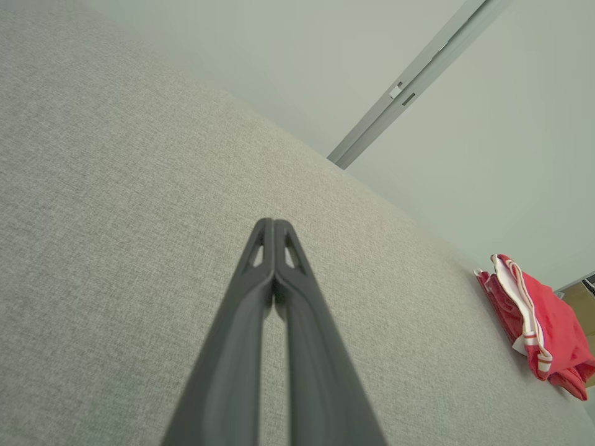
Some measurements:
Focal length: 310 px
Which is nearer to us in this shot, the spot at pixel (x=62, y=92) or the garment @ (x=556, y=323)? The spot at pixel (x=62, y=92)
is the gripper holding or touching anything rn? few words nothing held, fingers look closed
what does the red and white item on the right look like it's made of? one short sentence It looks like it's made of fabric.
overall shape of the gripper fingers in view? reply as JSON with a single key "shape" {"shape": "long and tapered to a narrow tip"}
